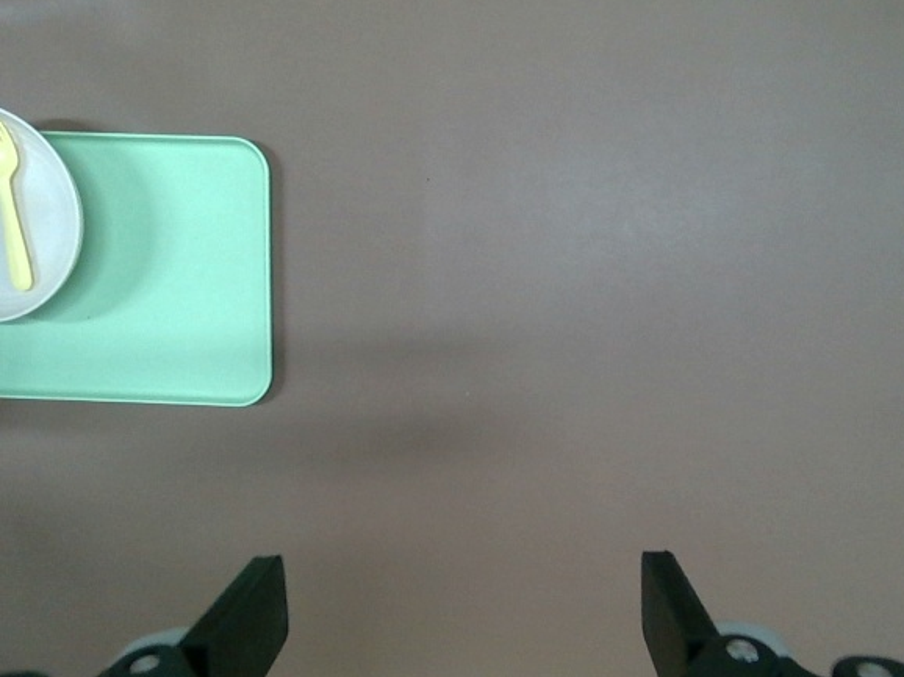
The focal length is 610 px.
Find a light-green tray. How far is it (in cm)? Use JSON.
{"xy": [158, 316], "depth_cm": 60.7}
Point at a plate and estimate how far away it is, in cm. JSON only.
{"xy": [47, 197], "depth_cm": 59.4}
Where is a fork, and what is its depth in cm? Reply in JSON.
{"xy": [19, 265], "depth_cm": 59.5}
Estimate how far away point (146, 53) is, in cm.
57.8
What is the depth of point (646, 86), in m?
0.572
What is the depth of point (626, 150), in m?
0.580
